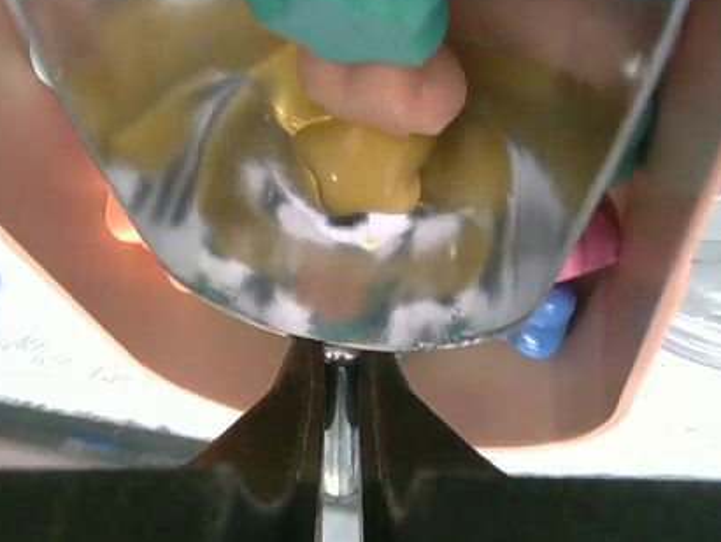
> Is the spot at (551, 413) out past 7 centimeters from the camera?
Yes.
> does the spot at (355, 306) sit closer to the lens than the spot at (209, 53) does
No.
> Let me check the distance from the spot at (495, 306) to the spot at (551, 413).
4.9 centimeters.
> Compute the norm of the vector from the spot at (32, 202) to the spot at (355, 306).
5.9 centimeters.
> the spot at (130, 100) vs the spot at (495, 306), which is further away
The spot at (495, 306).
